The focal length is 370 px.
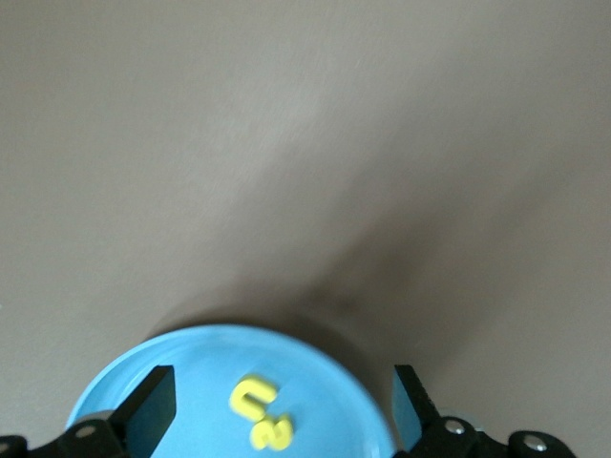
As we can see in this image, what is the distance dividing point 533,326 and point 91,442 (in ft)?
0.748

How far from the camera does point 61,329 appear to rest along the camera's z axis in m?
0.225

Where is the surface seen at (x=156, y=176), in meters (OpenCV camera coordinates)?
(-0.087, -0.032, 0.209)

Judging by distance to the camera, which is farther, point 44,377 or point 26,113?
point 44,377

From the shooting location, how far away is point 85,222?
21.4 centimetres

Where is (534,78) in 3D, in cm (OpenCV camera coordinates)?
(12.2, -8.4, 19.8)

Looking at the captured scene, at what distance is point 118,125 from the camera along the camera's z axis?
205 mm

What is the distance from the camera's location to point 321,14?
19.5 cm

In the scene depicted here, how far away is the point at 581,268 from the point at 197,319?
229mm

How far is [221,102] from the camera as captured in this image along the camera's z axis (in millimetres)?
202

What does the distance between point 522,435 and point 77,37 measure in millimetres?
263

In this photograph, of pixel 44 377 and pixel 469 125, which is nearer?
pixel 469 125

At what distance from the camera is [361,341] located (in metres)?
0.222

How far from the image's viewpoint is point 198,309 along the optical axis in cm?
22.1

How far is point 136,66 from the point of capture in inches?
7.88

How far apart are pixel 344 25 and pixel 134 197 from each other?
150 mm

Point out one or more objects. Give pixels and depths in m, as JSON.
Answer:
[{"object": "yellow arch-shaped letter", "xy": [252, 396], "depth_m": 0.221}]
